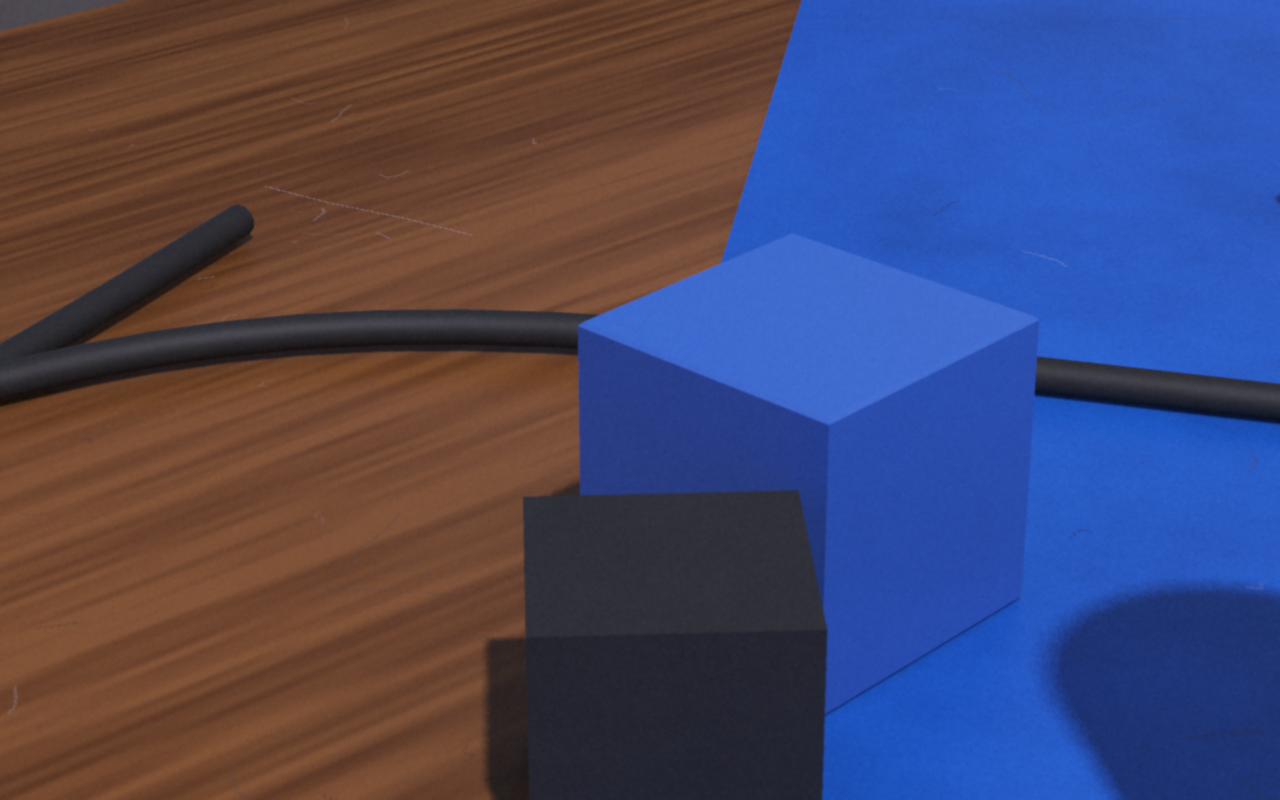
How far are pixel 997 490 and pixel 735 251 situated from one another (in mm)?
152

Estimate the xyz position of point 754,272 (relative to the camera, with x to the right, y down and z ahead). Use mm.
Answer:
(18, -20, 435)

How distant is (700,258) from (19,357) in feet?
0.45

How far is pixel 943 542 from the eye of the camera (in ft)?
1.37

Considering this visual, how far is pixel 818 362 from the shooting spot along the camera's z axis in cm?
40.5

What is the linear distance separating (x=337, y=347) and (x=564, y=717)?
0.582 feet

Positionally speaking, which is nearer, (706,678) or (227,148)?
(706,678)

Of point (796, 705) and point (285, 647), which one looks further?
point (285, 647)

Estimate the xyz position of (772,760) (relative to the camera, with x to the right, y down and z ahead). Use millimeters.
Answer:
(17, 47, 365)

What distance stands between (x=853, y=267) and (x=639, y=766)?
0.10 m

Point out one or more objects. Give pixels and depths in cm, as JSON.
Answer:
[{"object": "cube", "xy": [673, 647], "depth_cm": 35.7}]

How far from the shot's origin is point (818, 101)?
2.124 ft

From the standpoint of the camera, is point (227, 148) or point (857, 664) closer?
point (857, 664)

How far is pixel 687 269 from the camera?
562 millimetres

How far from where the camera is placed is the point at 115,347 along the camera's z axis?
20.16 inches

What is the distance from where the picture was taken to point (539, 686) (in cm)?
35.9

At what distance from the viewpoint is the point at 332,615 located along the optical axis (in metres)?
0.44

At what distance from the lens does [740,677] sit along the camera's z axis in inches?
14.16
